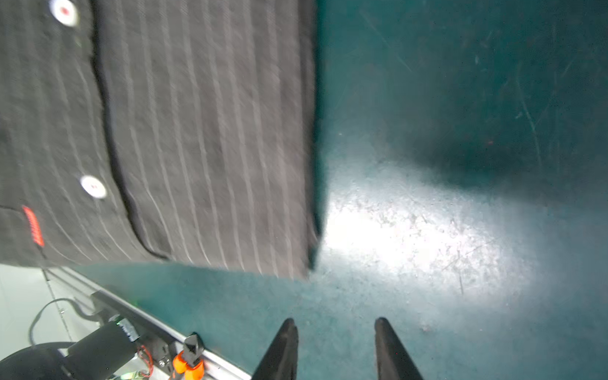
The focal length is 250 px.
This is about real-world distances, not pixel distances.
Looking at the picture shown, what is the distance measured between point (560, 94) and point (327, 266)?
6.32 inches

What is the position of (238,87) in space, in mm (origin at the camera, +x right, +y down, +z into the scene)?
(-36, -54, 146)

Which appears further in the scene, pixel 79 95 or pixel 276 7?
pixel 79 95

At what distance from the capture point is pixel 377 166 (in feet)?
0.487

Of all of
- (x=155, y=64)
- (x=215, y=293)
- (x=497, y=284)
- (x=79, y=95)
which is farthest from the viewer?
(x=215, y=293)

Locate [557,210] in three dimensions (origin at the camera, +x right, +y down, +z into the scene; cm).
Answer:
(12.2, 0.9, 10.8)

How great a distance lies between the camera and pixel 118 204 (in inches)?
7.68

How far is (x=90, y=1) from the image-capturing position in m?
0.158

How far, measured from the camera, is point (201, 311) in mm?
307

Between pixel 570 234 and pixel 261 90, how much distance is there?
17.3 cm

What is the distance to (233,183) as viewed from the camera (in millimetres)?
167

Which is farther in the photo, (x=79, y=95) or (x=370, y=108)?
(x=79, y=95)

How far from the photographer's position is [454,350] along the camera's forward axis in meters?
0.154

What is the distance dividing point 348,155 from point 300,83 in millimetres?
49

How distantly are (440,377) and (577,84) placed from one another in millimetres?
181

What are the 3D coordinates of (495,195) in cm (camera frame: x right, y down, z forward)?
(10.0, 0.3, 12.0)

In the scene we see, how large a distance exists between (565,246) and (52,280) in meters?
0.816

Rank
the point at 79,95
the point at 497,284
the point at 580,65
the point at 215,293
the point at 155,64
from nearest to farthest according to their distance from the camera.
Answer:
1. the point at 580,65
2. the point at 497,284
3. the point at 155,64
4. the point at 79,95
5. the point at 215,293

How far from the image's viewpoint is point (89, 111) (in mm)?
176

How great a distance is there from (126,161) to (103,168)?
0.064 feet

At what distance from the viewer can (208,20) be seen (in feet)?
0.449

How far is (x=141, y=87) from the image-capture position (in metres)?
0.161

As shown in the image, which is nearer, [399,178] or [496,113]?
[496,113]
